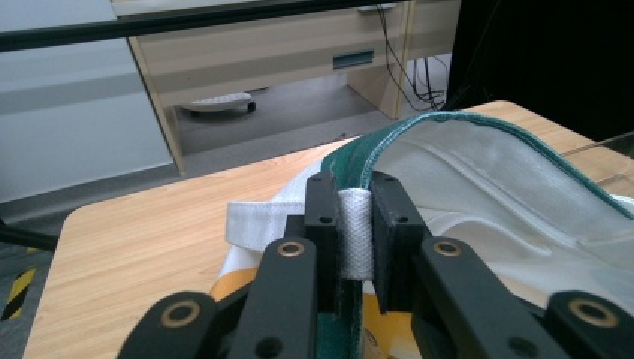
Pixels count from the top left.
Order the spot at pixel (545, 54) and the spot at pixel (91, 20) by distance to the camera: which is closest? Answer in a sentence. Of the spot at pixel (91, 20) and the spot at pixel (545, 54), the one nearer the lens is the spot at pixel (91, 20).
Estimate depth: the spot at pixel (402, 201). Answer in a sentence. The camera is separated from the spot at pixel (402, 201) by 9 cm.
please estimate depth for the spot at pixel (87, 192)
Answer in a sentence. From the viewpoint of this photo, the spot at pixel (87, 192) is 138 cm away.
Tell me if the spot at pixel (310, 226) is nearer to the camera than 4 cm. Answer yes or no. No
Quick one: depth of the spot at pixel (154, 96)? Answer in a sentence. In this image, the depth of the spot at pixel (154, 96) is roughly 130 cm.
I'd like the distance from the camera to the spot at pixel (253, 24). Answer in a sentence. Seen from the camera, the spot at pixel (253, 24) lies at a depth of 130 cm.
